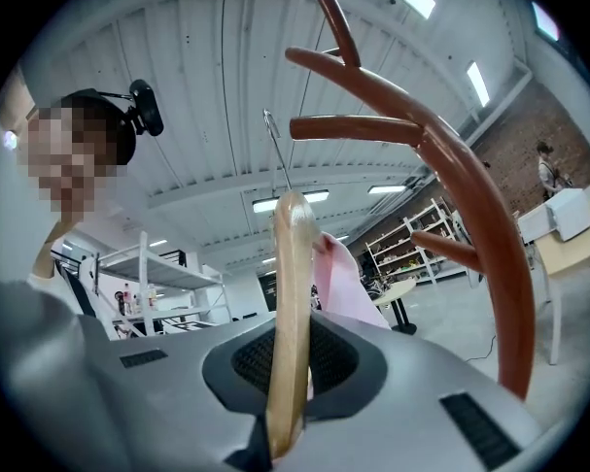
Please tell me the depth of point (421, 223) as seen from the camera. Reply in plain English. 3.42 meters from the camera.
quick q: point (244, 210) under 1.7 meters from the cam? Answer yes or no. No
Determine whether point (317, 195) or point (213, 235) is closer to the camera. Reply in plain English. That would be point (317, 195).
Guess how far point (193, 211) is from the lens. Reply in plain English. About 2.13 meters from the camera.
